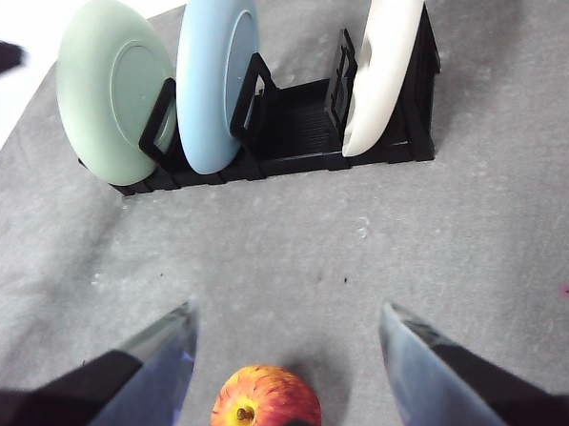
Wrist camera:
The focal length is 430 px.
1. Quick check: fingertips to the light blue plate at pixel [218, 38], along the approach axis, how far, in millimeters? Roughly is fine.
261 mm or so.
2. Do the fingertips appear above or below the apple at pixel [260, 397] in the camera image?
The fingertips appear above the apple at pixel [260, 397] in the camera image.
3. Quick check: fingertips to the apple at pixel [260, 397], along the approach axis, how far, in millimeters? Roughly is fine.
106 mm or so.
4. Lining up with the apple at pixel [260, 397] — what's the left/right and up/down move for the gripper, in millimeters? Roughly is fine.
19 mm to the left and 133 mm down to line up with the apple at pixel [260, 397].
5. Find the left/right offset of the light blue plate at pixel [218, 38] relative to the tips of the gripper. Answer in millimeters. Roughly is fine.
57 mm to the left or so.
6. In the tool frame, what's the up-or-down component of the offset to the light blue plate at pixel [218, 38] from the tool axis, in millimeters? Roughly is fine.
Nudge it 89 mm up.
